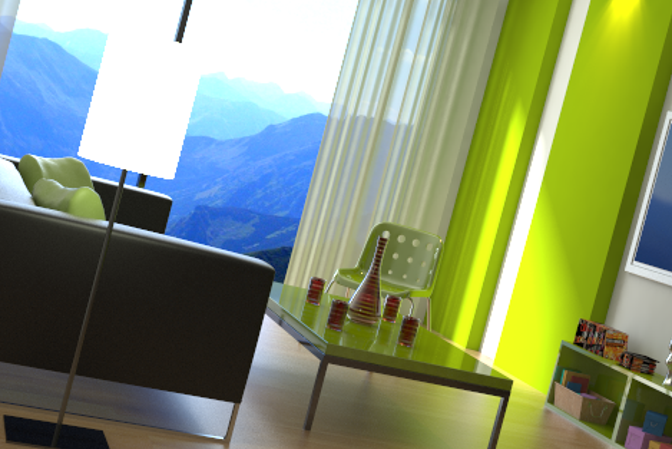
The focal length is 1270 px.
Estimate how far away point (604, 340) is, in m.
6.869
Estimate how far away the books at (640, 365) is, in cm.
657.3
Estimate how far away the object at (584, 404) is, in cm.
696.9
